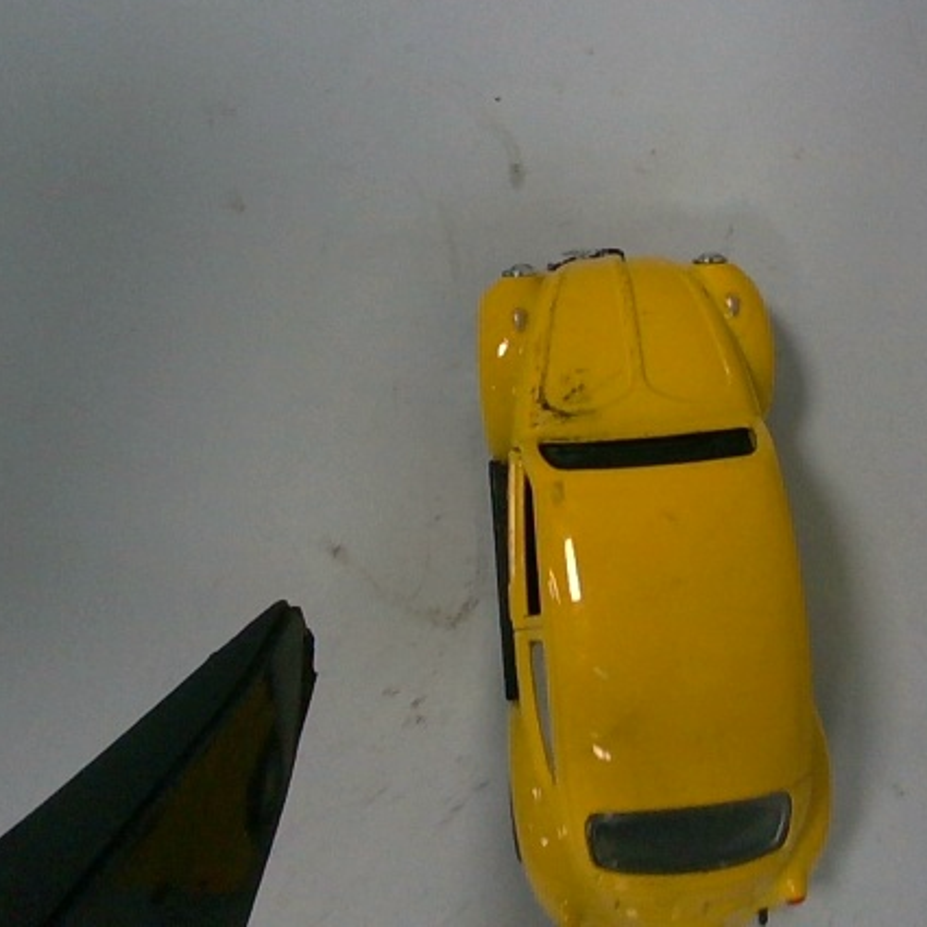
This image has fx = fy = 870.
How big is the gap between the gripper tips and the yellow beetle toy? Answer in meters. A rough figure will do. 0.01 m.
